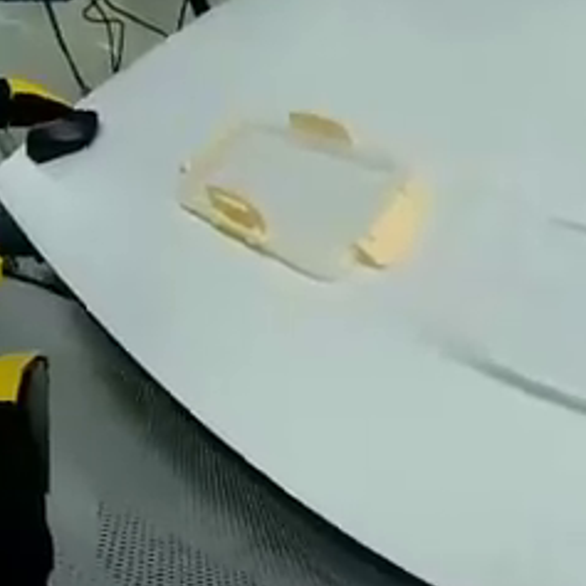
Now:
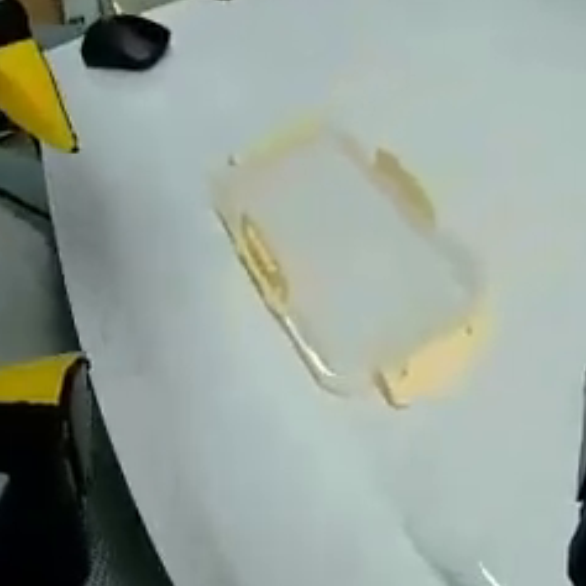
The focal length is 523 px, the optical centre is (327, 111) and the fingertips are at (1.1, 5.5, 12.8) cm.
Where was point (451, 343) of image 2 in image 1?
[398, 206]
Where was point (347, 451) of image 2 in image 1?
[357, 312]
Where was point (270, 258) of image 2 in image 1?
[244, 204]
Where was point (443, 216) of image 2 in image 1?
[357, 136]
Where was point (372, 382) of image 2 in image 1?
[353, 259]
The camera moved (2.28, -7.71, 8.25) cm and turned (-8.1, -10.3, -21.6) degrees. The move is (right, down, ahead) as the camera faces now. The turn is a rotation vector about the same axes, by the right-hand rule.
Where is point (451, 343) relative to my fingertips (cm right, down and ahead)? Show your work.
In image 1: (398, 206)
Lens distortion: too large to triangulate
Depth ≈ 24.0 cm
Right of the camera ≈ 6.2 cm
Down from the camera ≈ 11.7 cm
From the fingertips = (right, down, depth) - fingertips = (6.2, 11.7, 24.0) - (1.1, 5.5, 12.8) = (5.1, 6.2, 11.2) cm
Between the fingers? no
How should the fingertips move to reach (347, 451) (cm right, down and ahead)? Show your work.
In image 1: (357, 312)
Lens distortion: too large to triangulate
Depth ≈ 20.8 cm
Right of the camera ≈ 0.9 cm
Down from the camera ≈ 16.0 cm
From the fingertips = (right, down, depth) - fingertips = (0.9, 16.0, 20.8) - (1.1, 5.5, 12.8) = (-0.2, 10.5, 8.0) cm
Between the fingers? no
